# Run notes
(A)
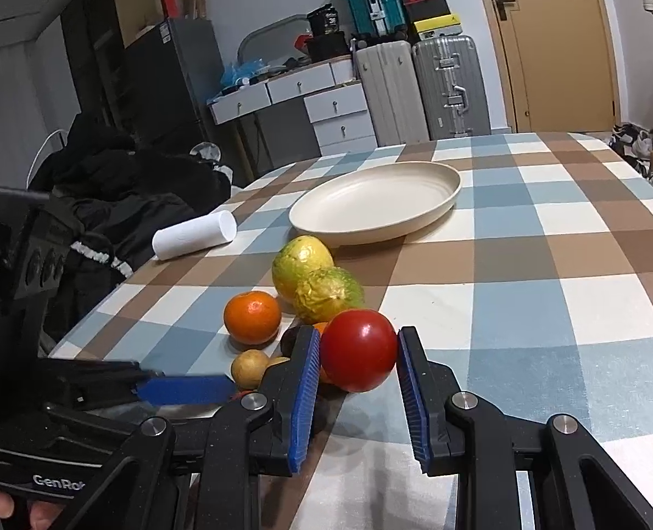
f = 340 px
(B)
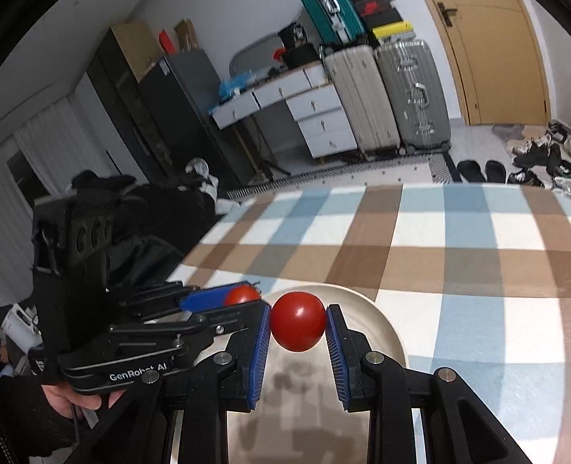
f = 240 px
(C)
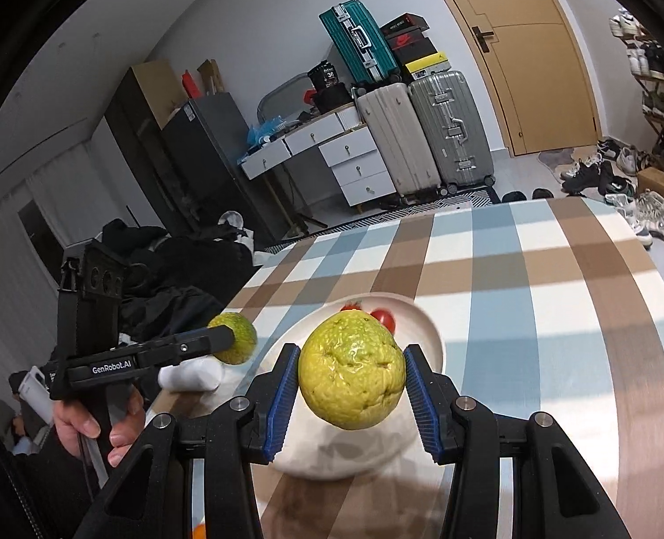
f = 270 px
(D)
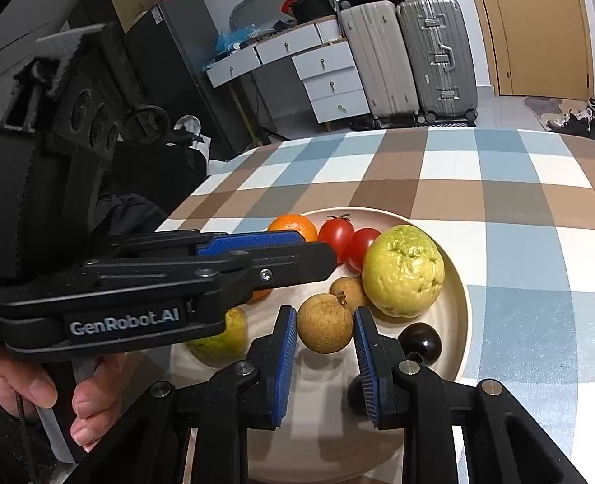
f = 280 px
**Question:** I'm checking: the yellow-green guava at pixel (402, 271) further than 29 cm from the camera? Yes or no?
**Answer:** No

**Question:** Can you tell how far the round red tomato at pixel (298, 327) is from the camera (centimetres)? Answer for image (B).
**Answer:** 11 cm

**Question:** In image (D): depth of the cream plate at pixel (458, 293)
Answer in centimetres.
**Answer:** 14 cm

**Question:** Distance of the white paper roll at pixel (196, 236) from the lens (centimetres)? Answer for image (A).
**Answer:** 45 cm

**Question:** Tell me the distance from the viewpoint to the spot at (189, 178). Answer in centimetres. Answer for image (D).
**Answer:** 78 cm

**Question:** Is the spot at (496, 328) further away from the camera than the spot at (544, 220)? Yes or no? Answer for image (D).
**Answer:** No

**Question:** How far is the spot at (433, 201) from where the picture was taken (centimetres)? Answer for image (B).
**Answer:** 30 cm

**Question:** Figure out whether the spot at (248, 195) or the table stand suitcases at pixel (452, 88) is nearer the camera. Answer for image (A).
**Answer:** The spot at (248, 195)

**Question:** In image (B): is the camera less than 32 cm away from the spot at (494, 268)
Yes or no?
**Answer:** Yes

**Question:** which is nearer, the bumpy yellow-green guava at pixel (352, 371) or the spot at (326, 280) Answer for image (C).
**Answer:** The bumpy yellow-green guava at pixel (352, 371)

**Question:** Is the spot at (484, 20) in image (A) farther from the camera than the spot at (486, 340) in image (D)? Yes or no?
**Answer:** Yes

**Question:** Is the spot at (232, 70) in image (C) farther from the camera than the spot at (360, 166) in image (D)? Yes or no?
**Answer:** Yes

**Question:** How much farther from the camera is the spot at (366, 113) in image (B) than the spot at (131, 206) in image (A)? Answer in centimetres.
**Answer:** 71 cm

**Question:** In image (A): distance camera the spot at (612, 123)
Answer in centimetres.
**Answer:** 174 cm

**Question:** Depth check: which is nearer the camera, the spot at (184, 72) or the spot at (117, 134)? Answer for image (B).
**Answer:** The spot at (184, 72)

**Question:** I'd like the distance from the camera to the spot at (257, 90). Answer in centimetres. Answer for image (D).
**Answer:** 207 cm

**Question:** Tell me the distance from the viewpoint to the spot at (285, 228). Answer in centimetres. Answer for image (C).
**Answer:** 246 cm

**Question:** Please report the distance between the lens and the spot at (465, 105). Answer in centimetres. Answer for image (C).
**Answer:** 127 cm

